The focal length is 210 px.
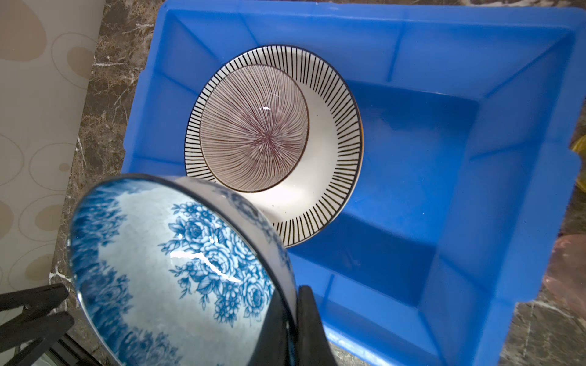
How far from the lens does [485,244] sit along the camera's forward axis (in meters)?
0.15

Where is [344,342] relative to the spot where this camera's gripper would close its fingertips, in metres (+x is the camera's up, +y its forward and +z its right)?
(-0.061, 0.057, 0.039)

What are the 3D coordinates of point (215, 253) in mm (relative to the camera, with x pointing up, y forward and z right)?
(-47, 143, -54)

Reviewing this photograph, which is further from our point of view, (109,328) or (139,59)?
(139,59)

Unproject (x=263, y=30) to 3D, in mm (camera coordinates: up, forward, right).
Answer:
(143, 209, -30)

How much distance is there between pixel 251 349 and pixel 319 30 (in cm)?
23.4

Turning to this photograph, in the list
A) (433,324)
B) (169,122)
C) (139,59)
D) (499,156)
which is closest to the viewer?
(499,156)

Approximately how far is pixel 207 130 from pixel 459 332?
0.26 metres

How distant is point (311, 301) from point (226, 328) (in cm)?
8.5

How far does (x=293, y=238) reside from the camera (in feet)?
0.68

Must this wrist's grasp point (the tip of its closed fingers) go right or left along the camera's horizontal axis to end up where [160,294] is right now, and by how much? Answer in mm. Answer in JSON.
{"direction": "left", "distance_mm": 84}

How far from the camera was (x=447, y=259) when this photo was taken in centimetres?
18.8

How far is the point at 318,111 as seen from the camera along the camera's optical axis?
0.23 meters

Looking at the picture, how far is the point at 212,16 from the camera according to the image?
0.21 metres

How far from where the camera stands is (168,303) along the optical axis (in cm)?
13.3

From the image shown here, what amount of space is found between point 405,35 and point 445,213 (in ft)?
0.54

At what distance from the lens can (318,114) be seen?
228mm

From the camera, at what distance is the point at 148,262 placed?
12.8cm

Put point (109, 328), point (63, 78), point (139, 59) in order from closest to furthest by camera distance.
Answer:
point (109, 328)
point (139, 59)
point (63, 78)

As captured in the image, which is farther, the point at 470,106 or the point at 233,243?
the point at 470,106

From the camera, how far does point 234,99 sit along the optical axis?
0.716 feet

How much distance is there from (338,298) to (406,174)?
0.14 m

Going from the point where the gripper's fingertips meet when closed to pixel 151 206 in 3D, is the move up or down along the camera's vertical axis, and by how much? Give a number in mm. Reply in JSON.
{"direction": "up", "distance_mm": 37}

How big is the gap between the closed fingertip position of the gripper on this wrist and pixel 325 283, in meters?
0.14

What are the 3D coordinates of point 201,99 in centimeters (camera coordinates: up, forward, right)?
(9.0, 24.1, -10.8)

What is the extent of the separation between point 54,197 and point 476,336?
73.8 cm

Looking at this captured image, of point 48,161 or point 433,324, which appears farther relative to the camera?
point 48,161
